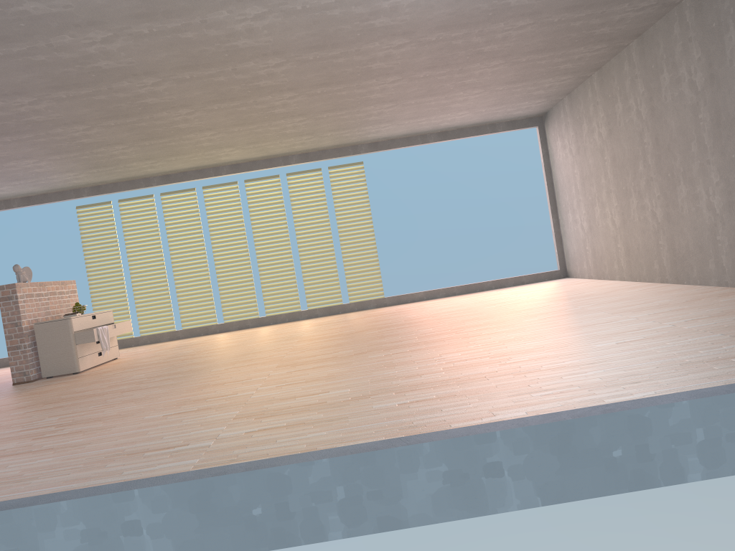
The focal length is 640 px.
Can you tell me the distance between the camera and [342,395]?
3.40 metres

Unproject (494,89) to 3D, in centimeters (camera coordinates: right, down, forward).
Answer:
(149, -218, 746)

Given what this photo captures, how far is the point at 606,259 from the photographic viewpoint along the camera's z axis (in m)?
7.99

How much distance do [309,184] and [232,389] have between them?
582 cm

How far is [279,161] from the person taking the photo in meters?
9.55

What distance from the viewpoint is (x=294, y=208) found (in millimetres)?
9596

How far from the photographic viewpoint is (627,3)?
526 centimetres

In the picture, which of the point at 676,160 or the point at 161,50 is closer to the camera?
the point at 161,50

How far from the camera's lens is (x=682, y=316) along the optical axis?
423 cm

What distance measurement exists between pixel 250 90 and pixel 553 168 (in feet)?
17.1

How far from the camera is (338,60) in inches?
219

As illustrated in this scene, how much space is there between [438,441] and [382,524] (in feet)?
0.94

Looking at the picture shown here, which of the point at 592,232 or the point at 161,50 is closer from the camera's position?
the point at 161,50

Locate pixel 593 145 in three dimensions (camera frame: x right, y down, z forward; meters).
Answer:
(2.78, -1.60, 7.83)

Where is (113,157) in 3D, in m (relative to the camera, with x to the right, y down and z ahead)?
(-3.14, -1.46, 7.87)

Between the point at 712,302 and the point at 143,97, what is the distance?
16.4 feet

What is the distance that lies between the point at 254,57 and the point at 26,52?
1648 millimetres

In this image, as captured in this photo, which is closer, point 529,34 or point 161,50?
point 161,50

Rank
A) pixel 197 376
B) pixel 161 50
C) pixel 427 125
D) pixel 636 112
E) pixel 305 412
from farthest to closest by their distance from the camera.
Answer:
pixel 427 125
pixel 636 112
pixel 197 376
pixel 161 50
pixel 305 412

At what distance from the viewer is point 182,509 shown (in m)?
1.83

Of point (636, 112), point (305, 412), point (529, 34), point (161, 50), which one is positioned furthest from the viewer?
point (636, 112)

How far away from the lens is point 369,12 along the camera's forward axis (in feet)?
15.1

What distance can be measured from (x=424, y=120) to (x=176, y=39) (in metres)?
4.61
